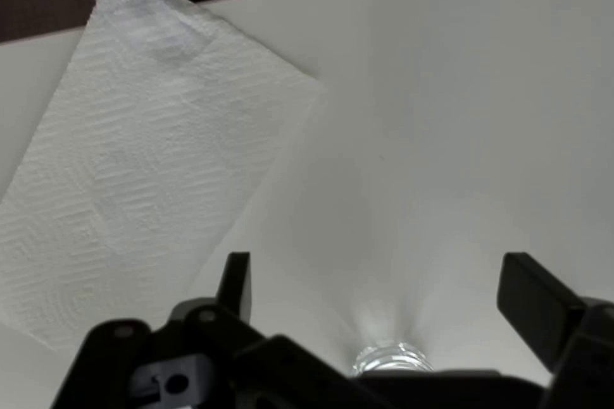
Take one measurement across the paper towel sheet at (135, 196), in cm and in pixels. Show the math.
Physical size ≈ 28.2 cm
Edges: (62, 349), (221, 19)
Size in pixels = √((221 − 62)² + (349 − 19)²) = 366 px
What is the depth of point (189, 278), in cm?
35.3
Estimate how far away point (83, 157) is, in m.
0.334
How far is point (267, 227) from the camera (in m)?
0.340
